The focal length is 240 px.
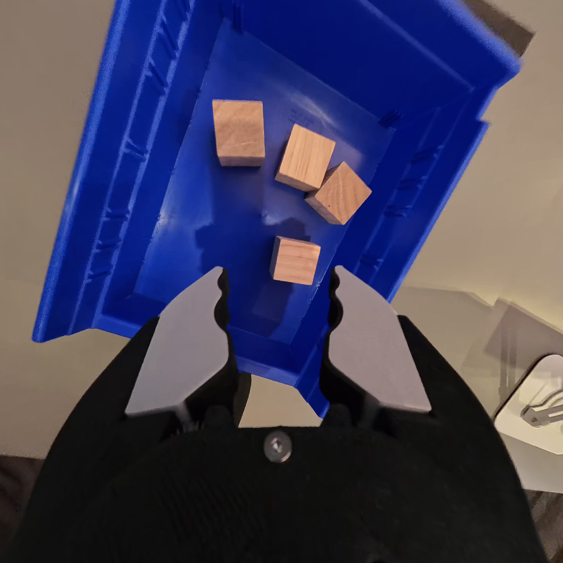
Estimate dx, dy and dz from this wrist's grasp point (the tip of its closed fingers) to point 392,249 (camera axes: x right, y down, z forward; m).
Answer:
(0.090, -0.020, 0.043)

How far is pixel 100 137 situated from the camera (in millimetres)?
131

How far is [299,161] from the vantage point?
0.200m

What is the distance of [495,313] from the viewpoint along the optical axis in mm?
365

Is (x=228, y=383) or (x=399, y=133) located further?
(x=399, y=133)

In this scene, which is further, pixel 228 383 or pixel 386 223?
pixel 386 223

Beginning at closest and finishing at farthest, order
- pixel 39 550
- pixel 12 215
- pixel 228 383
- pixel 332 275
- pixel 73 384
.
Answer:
1. pixel 39 550
2. pixel 228 383
3. pixel 332 275
4. pixel 12 215
5. pixel 73 384

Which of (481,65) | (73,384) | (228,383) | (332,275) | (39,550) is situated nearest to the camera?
(39,550)

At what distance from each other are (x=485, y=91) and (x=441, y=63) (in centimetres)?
3.5

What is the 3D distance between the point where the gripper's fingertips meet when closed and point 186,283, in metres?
0.146

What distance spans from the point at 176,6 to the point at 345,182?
15.8 centimetres

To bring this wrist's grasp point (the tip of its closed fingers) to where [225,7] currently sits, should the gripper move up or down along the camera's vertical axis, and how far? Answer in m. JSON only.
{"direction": "up", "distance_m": 0.211}

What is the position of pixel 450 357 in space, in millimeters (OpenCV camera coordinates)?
(237, 106, 332)

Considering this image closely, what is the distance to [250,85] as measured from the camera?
0.697 feet

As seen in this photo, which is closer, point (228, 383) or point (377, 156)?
point (228, 383)

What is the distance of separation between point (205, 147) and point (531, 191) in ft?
1.235

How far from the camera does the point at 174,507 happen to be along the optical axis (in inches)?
1.65

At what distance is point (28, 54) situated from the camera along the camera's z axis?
0.188m

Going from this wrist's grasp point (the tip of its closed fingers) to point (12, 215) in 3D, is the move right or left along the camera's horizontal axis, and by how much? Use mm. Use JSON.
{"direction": "left", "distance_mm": 244}

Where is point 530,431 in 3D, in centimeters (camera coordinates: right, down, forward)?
(46.7, 28.1, 44.3)

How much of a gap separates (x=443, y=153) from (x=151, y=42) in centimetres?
20.3

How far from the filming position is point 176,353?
76 millimetres

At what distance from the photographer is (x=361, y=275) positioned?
212mm

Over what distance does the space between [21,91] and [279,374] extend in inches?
13.04

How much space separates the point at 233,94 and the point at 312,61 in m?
0.073

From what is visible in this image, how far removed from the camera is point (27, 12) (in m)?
0.182

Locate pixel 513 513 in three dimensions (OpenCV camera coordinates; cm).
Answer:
(4.3, 4.3, 4.4)
